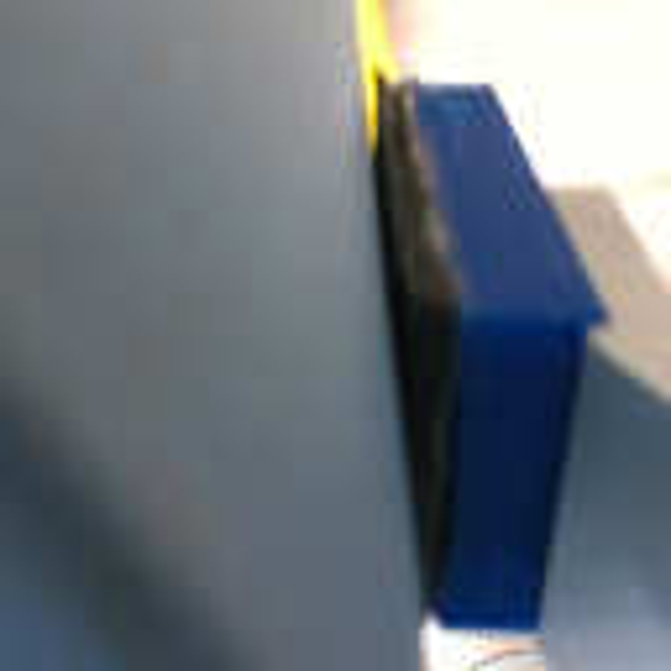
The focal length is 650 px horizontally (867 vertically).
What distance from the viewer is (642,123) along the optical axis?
0.311 meters

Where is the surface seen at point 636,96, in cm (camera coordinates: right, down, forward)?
(14.1, -8.3, 30.6)

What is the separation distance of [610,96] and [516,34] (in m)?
0.052

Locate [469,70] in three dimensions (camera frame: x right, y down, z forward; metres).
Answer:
(0.061, -0.091, 0.301)

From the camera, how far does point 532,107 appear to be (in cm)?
30.8

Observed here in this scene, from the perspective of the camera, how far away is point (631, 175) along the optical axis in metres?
0.323

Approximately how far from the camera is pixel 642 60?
0.981 ft

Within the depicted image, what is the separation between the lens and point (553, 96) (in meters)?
0.306

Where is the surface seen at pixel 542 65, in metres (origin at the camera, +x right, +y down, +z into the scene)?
(0.095, -0.092, 0.300)

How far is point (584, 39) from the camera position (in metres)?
0.295

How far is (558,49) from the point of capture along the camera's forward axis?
0.974 feet

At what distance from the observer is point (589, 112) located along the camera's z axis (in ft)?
1.014

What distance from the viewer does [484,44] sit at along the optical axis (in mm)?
296

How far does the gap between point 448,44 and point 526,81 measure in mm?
40
